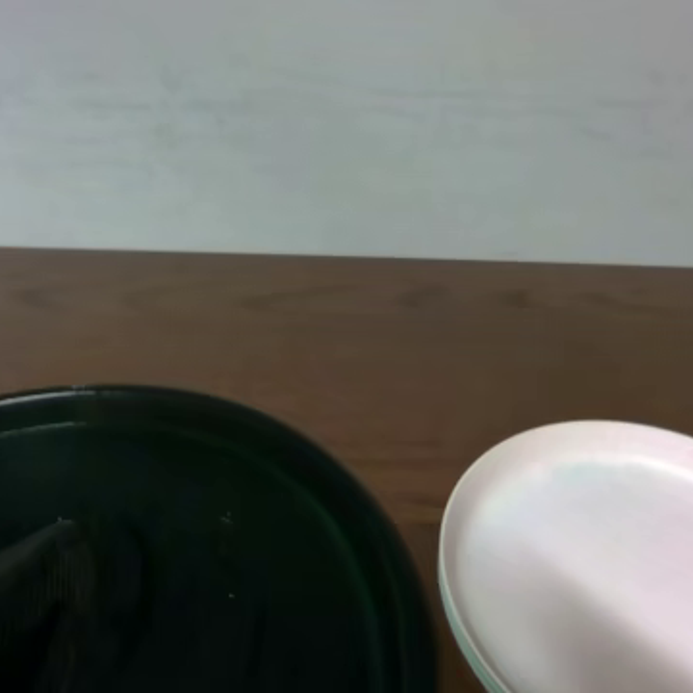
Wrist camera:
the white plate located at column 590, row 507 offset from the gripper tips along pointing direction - 0.189 m
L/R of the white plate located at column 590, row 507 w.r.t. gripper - right
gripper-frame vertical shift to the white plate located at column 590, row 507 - 0.141 m down
